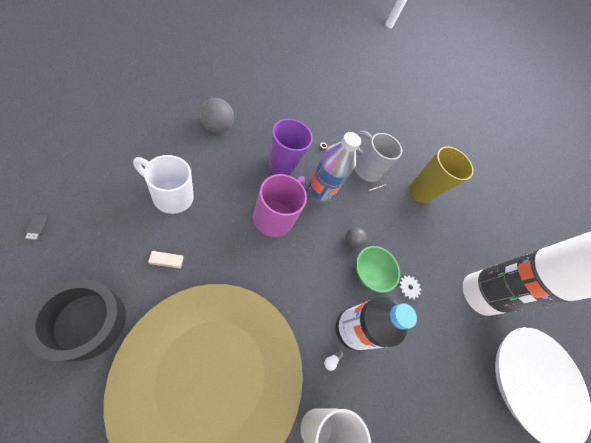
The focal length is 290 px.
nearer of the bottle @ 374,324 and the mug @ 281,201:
the bottle
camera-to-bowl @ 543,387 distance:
54.2 cm
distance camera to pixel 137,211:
49.4 cm
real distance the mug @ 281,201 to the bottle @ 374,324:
28.6 cm
